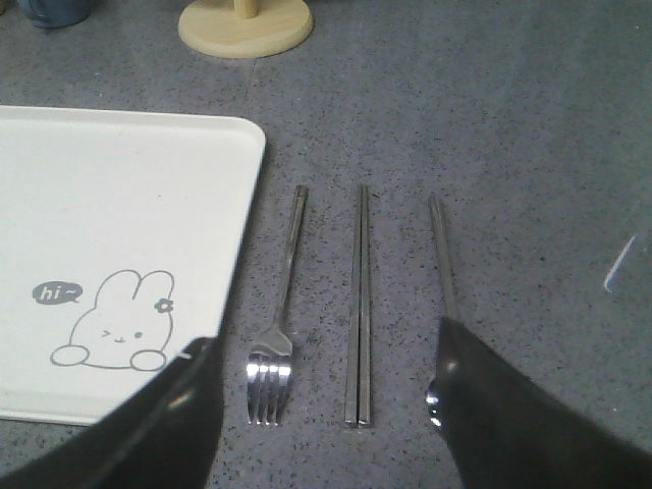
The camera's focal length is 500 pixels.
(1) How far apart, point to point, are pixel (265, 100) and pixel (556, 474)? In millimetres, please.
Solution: ~450 mm
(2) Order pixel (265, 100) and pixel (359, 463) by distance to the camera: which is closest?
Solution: Pixel (359, 463)
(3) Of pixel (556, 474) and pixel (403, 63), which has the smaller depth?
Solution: Pixel (556, 474)
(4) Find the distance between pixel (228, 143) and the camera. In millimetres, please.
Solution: ~429 mm
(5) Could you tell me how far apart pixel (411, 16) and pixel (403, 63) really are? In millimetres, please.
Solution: ~106 mm
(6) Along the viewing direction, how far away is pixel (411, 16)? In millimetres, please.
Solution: ~588 mm
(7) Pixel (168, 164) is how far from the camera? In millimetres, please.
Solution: ~412 mm
